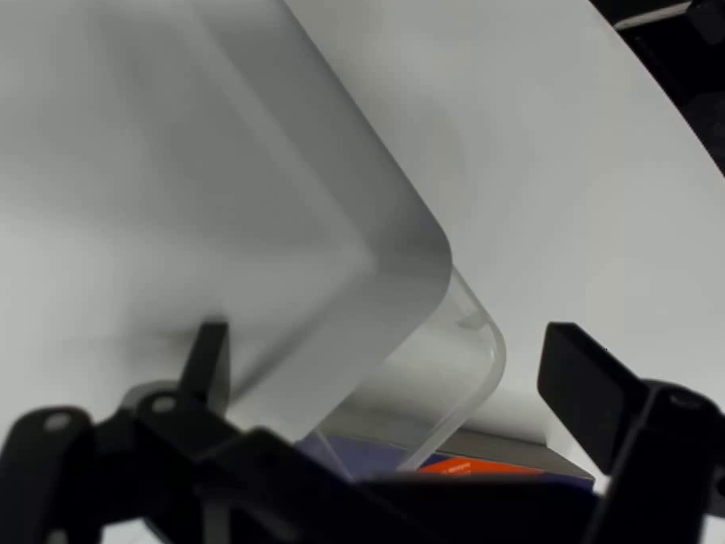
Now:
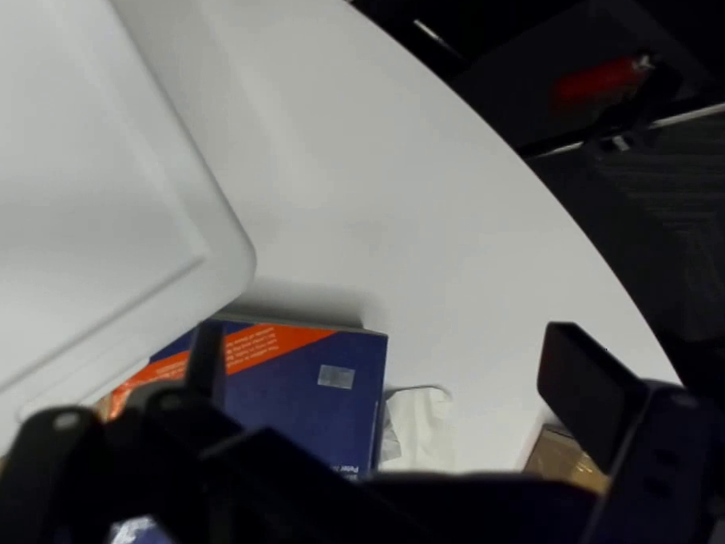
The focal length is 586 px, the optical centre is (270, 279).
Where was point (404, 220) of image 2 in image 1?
[620, 320]
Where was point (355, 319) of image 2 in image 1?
[540, 434]
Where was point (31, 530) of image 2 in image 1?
on the gripper
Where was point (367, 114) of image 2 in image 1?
[608, 182]
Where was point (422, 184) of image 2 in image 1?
[652, 276]
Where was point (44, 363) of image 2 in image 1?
out of view
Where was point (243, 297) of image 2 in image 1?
[415, 398]
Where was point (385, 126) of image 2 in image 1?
[625, 199]
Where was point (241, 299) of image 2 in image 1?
[412, 400]
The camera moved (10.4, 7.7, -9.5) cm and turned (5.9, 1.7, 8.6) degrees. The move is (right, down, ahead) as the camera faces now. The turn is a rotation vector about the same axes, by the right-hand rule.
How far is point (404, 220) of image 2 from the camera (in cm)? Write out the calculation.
Same point in image 1: (620, 320)
Lens distortion: small
Corrected for the turn = (620, 320) rotated by (-5.9, -1.7, -8.6) degrees = (606, 328)
Shift in x = 606 - 404 = 202 px
Pixels from centre = 606 - 270 = 336 px
Depth = (focal length * move right - pixels from centre * move ahead) / shift = (586 * 10.4 - 336 * (-9.5)) / 202 = (6094.4 - (-3192)) / 202 = 9286.4 / 202 = 46.0 cm
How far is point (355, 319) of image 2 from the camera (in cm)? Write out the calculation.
Same point in image 1: (540, 434)
Lens distortion: small
Corrected for the turn = (540, 434) rotated by (-5.9, -1.7, -8.6) degrees = (552, 456)
Shift in x = 552 - 355 = 197 px
Pixels from centre = 552 - 270 = 282 px
Depth = (focal length * move right - pixels from centre * move ahead) / shift = (586 * 10.4 - 282 * (-9.5)) / 197 = (6094.4 - (-2679)) / 197 = 8773.4 / 197 = 44.5 cm
